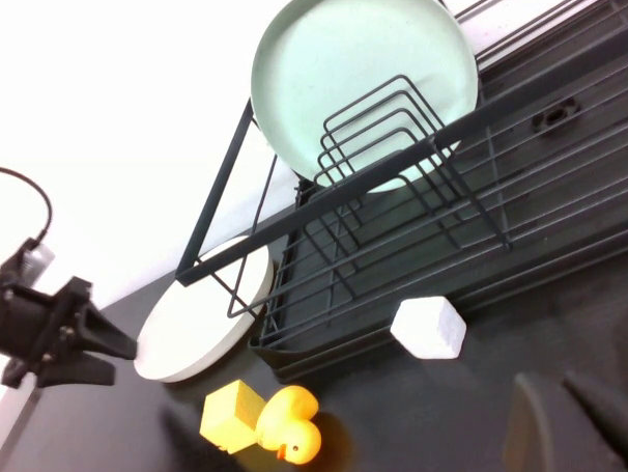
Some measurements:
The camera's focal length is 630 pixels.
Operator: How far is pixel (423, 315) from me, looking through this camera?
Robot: 43.0 centimeters.
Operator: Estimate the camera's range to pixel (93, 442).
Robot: 62.0 centimeters.
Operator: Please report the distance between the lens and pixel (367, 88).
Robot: 57.3 centimeters.
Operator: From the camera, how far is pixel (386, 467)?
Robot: 39.8 centimeters.
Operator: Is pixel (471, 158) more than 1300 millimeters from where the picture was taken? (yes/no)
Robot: No.
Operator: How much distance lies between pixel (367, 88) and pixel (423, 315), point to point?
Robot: 23.8 centimeters.
